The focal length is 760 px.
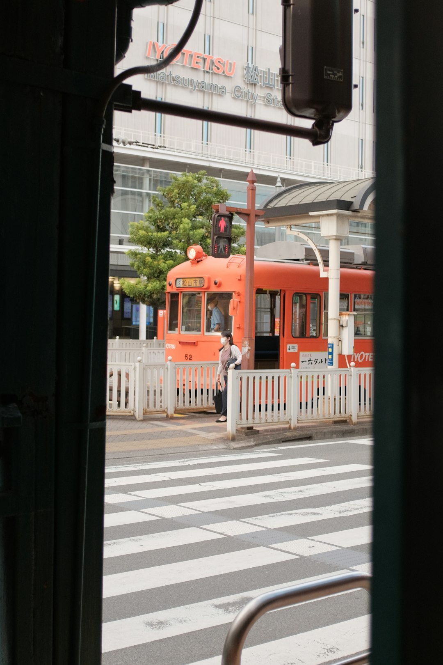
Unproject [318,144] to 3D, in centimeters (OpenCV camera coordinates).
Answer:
(39, -75, 305)

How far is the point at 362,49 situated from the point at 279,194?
83.3 feet

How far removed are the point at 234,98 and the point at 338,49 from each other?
41125mm

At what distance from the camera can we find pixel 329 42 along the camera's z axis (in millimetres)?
2305

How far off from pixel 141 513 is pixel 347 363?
351 inches

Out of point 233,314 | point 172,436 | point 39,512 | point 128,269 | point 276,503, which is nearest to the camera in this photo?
point 39,512

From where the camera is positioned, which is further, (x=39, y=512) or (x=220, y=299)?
(x=220, y=299)

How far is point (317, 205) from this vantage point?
50.3 ft

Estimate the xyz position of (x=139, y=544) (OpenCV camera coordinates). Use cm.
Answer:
(-73, 190, 682)

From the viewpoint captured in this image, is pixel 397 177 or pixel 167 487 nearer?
pixel 397 177

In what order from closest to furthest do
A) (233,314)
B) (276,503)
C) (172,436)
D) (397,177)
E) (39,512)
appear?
(397,177) < (39,512) < (276,503) < (172,436) < (233,314)

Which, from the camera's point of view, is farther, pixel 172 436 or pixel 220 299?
pixel 220 299

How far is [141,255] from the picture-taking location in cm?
2633

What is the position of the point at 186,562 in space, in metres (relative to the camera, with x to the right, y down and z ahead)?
(-0.29, 1.91, 6.30)

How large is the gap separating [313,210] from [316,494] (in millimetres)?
7900

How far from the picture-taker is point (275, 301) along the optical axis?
16516 mm

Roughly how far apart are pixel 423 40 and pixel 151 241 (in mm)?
25699

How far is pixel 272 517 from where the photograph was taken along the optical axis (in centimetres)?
789

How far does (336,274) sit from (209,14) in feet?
99.2

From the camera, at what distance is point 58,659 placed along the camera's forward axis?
242 centimetres

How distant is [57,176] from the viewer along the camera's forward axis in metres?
2.45

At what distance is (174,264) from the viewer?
83.7 ft

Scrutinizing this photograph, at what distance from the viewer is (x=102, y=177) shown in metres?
2.59
